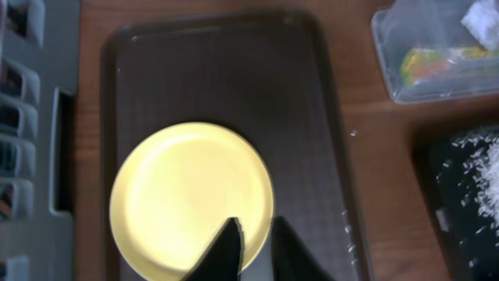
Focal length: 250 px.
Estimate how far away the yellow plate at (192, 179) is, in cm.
29.3
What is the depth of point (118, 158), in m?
0.32
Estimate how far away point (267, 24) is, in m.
0.36
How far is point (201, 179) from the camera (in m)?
0.31
